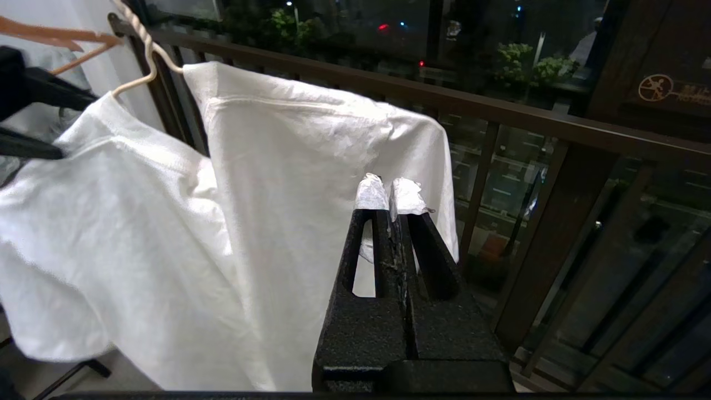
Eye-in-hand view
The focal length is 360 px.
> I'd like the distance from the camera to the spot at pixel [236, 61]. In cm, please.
89.4cm
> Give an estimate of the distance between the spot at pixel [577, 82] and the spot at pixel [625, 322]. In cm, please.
53.4cm
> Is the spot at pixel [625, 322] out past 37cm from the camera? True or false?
True
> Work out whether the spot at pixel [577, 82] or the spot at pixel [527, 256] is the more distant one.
The spot at pixel [527, 256]
